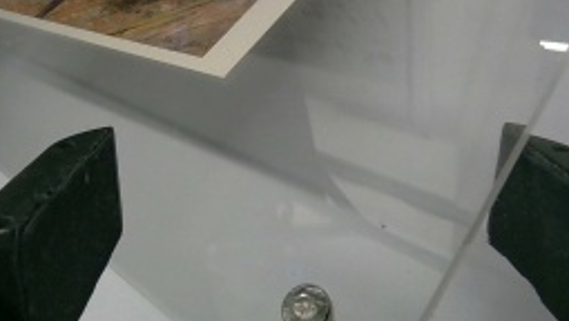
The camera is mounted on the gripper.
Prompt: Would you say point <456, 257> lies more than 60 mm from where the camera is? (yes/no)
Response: yes

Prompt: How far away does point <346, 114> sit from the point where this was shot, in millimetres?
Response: 167 mm

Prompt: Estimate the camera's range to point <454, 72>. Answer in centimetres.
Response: 15.6 cm

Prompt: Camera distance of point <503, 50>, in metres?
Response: 0.151 m

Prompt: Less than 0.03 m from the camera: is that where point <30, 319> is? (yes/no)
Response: no

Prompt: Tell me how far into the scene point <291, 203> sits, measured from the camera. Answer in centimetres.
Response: 16.2 cm

